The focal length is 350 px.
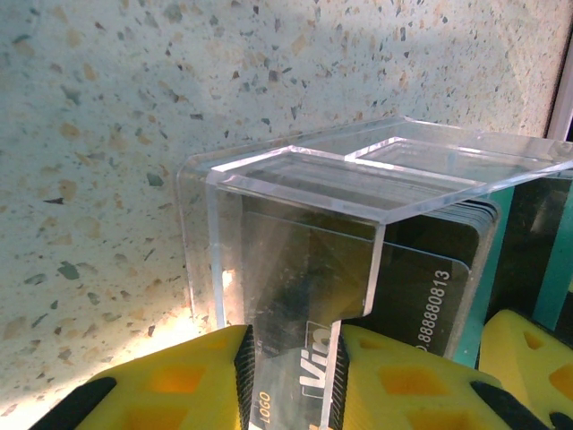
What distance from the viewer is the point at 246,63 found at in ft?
0.279

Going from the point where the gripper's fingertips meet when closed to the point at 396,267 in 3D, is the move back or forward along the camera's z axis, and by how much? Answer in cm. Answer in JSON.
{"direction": "back", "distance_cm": 1.8}

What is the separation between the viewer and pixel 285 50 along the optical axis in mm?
91

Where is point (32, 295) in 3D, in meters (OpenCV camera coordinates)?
(-0.052, 0.017, 0.071)

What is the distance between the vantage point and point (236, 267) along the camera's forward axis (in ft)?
0.316

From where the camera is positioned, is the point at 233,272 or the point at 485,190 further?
the point at 233,272

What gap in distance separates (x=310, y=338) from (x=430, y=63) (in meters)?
0.116

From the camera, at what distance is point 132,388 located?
60 mm

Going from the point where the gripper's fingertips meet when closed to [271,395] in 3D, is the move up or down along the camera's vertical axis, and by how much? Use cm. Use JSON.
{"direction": "down", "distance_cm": 2.1}

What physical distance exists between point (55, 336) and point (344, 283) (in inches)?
2.61

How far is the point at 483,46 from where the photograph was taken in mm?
163

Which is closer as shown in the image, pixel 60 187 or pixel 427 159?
pixel 60 187

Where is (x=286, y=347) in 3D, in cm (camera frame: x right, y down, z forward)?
(0.0, 3.7, 9.7)

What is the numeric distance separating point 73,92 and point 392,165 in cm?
7.3

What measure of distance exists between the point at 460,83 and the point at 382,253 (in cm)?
12.5

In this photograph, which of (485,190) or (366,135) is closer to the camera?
(485,190)

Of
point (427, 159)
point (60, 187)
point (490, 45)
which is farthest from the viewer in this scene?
point (490, 45)

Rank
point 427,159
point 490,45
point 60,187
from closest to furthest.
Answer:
point 60,187 < point 427,159 < point 490,45

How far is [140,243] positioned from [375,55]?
9.3cm

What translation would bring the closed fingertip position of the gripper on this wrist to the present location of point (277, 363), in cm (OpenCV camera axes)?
(-0.4, 0.9, 0.8)

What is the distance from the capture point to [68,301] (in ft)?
0.251

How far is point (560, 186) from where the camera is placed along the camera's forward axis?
92 millimetres

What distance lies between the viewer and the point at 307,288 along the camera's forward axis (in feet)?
0.285

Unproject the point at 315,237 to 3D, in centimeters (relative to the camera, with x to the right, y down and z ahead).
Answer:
(0.7, 0.5, 8.0)

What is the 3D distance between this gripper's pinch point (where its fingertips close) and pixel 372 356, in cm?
2.8

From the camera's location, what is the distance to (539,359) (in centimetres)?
9.1

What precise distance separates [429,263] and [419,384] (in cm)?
2.3
